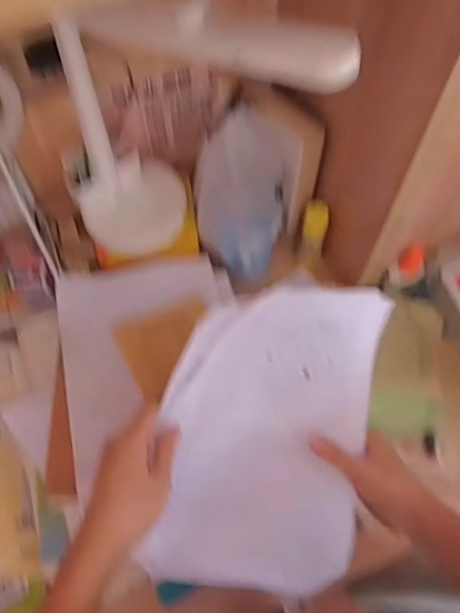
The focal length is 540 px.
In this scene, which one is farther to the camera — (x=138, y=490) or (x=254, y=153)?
(x=254, y=153)

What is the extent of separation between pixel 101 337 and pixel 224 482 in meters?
0.232

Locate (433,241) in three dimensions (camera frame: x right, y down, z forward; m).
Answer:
(0.243, -0.077, 0.657)

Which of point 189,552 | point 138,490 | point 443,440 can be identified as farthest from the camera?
point 443,440

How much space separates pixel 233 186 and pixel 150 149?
185 millimetres

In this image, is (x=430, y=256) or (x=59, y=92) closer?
(x=59, y=92)

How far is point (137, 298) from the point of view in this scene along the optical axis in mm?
664

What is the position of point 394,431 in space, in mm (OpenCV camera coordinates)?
(200, 153, 668)

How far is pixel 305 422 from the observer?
0.527 m

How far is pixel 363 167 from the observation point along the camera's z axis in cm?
58.5

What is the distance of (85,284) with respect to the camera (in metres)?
0.660

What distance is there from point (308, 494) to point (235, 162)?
359 mm

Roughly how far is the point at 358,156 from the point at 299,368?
0.238m

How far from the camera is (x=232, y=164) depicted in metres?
0.603

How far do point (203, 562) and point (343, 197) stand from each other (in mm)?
433

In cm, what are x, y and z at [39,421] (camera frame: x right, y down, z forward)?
(-21.6, 13.1, 59.5)

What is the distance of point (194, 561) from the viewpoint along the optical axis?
494mm

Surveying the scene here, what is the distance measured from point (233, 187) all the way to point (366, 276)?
20.7 cm

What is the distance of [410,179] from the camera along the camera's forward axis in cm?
52.9

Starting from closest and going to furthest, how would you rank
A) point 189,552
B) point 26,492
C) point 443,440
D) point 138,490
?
1. point 138,490
2. point 189,552
3. point 26,492
4. point 443,440

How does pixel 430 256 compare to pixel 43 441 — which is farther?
pixel 430 256

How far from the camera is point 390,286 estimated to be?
69.5cm

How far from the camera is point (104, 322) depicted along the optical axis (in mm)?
636
